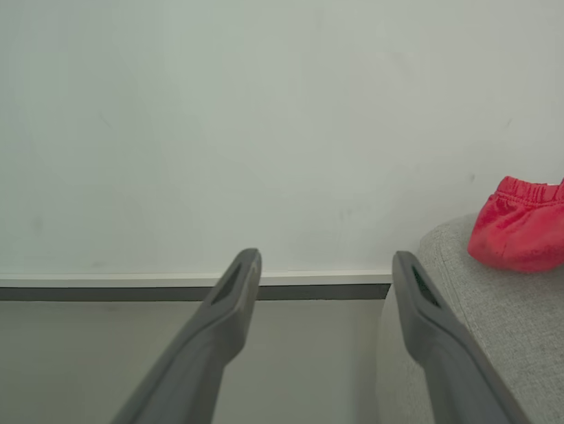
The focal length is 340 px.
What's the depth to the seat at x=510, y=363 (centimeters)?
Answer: The seat at x=510, y=363 has a depth from the camera of 15.6 cm.
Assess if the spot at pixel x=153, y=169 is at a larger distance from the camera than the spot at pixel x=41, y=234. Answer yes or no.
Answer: no
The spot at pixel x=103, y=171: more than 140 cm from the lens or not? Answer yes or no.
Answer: no
